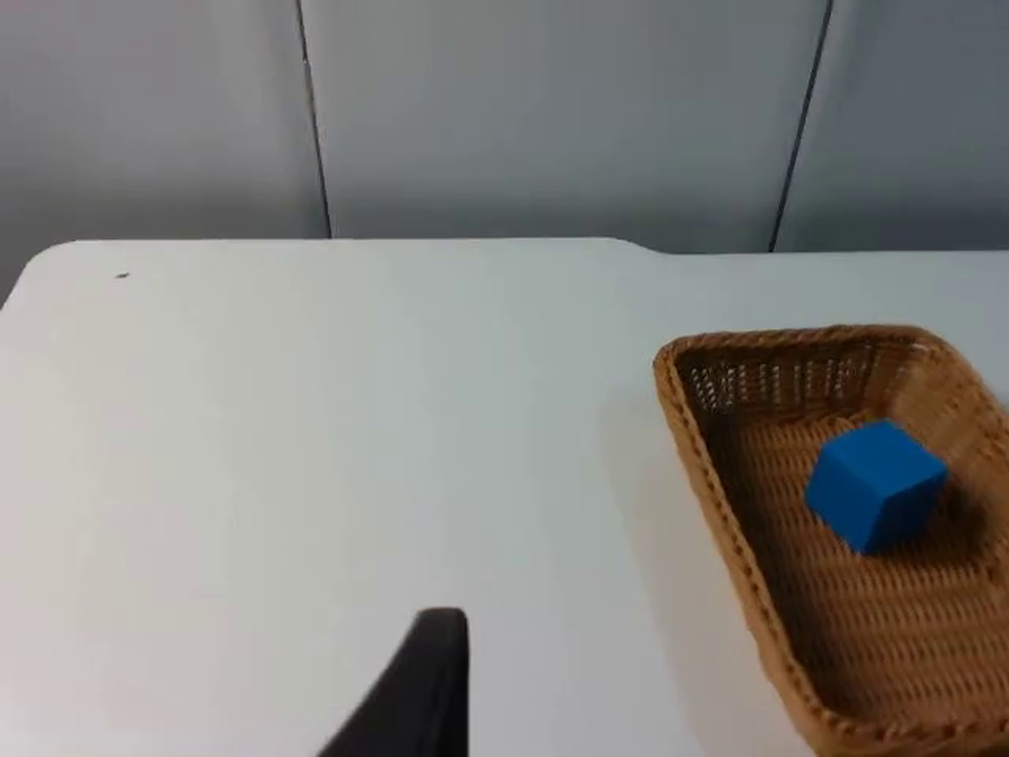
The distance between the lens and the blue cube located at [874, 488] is 530 mm.
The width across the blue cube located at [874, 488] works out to 79 mm.
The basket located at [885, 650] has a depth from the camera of 513 mm.
